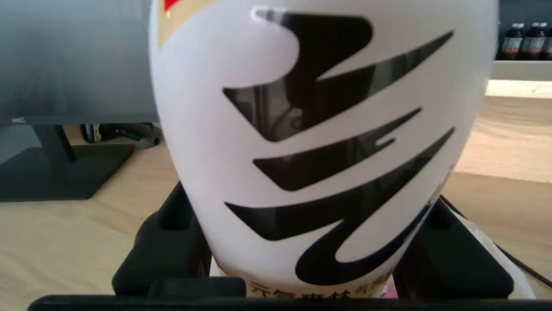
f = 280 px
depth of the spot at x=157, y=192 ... 0.503 meters
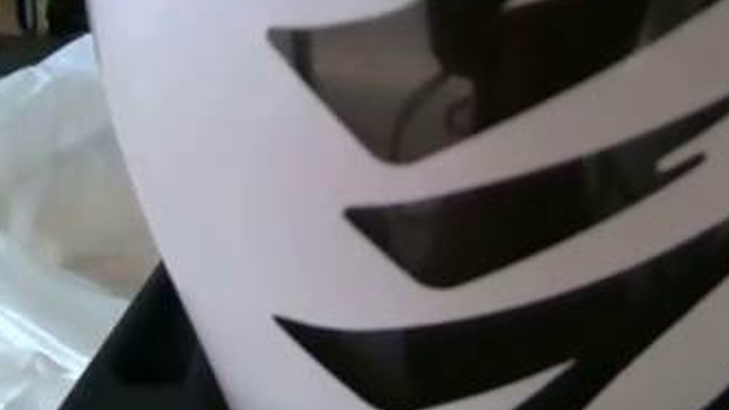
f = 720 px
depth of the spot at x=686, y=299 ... 0.060 meters
